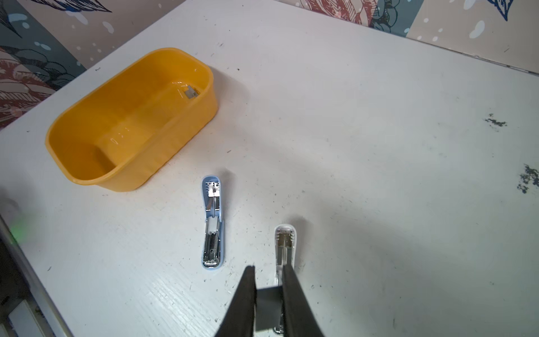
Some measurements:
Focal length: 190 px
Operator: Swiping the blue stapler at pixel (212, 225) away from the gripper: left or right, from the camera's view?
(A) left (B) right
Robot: A
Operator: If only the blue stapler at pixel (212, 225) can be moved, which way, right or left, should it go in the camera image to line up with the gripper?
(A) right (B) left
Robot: A
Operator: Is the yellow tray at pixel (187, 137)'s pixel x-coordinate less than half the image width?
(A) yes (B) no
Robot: A
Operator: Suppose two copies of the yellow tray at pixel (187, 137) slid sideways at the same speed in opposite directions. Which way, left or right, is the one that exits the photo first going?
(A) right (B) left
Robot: B
